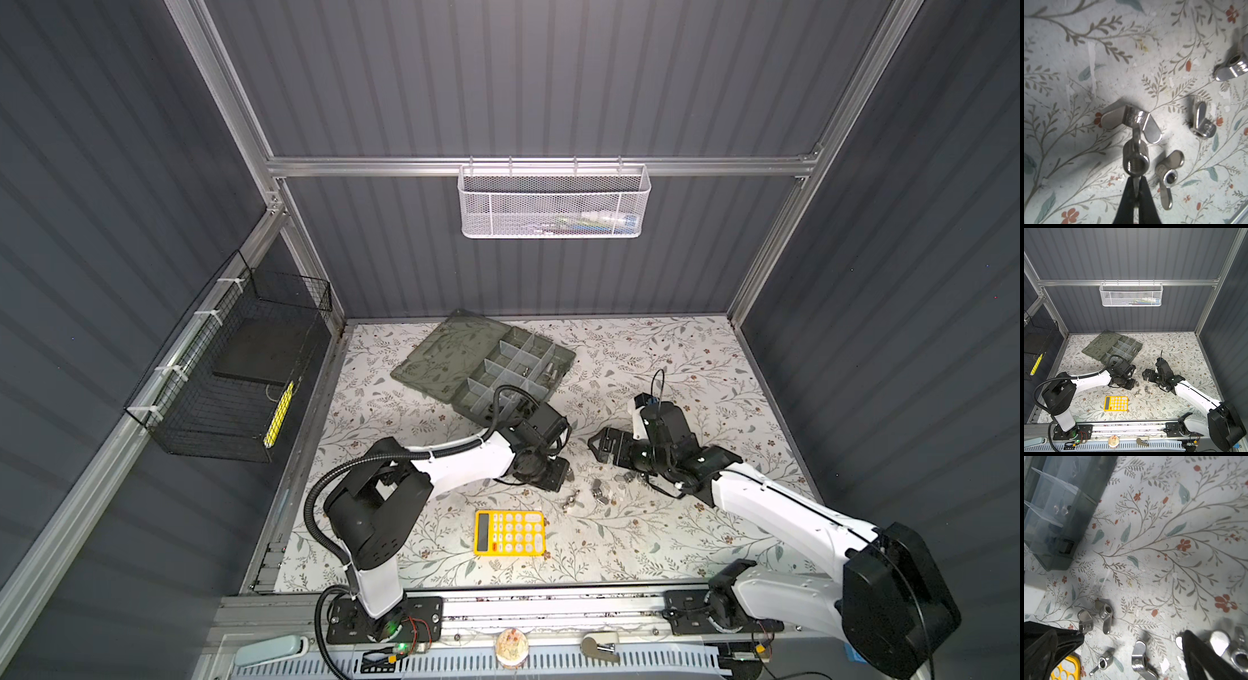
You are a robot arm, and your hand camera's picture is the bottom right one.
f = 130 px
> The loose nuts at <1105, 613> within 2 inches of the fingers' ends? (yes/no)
no
